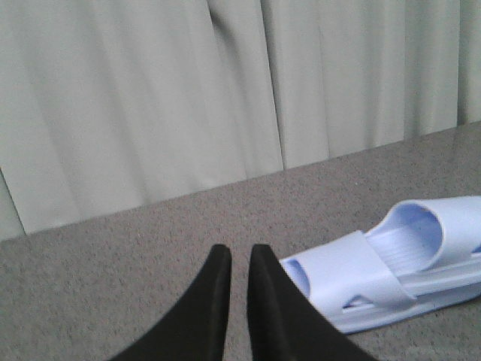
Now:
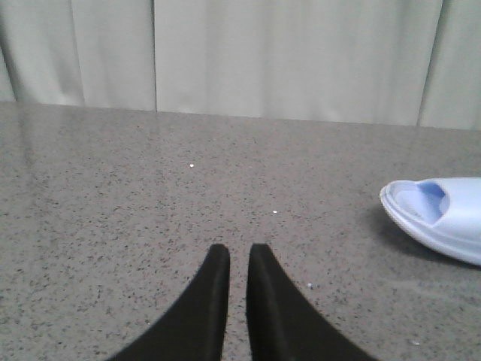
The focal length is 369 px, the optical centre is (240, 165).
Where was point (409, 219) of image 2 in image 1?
hidden
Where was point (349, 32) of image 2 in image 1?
[199, 110]
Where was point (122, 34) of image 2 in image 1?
out of view
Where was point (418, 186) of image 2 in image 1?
[287, 264]
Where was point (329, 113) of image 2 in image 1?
[205, 181]
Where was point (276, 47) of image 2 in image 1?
[134, 139]
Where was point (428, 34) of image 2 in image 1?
[267, 95]
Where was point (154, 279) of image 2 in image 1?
out of view
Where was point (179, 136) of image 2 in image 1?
[55, 264]
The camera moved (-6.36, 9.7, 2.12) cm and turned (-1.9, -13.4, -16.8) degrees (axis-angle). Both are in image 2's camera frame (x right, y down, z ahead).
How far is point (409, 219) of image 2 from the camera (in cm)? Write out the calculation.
In image 1: hidden, so can't triangulate
Depth by eye ~ 30.5 cm
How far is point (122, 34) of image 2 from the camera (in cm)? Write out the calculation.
In image 1: out of view, so can't triangulate
Depth by eye ~ 55.2 cm
